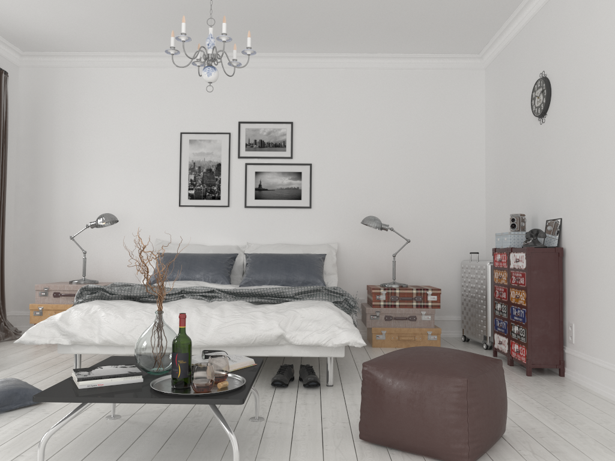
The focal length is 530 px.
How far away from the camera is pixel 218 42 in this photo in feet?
18.0

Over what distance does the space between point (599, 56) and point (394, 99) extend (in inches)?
99.9

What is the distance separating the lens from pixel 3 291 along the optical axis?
5.43 metres

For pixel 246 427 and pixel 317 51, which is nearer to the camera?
pixel 246 427

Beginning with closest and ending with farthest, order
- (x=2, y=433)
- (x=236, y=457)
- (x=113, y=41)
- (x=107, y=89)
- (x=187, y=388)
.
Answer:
(x=236, y=457)
(x=187, y=388)
(x=2, y=433)
(x=113, y=41)
(x=107, y=89)

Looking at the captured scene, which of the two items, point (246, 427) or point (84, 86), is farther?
point (84, 86)

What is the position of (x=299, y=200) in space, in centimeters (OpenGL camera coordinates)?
(-8, 32, -575)

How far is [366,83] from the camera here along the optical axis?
5802 millimetres

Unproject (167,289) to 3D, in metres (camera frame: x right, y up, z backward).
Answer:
(-1.07, -0.45, -4.08)

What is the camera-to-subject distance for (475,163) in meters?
5.75

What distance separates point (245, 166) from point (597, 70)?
3453 mm

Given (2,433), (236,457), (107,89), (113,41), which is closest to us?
(236,457)

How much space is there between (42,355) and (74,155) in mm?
2335

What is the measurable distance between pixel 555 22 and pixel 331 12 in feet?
6.07

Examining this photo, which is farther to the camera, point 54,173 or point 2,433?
point 54,173

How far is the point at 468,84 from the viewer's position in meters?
5.79

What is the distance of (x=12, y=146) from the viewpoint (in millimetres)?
5740

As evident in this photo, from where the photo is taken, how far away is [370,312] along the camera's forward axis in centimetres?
498

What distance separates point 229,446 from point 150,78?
14.9ft

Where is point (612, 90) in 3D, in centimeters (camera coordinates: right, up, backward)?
(189, 87, -330)

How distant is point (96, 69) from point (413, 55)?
3.45 m

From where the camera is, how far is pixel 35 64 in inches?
230

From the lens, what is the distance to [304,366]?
3550mm
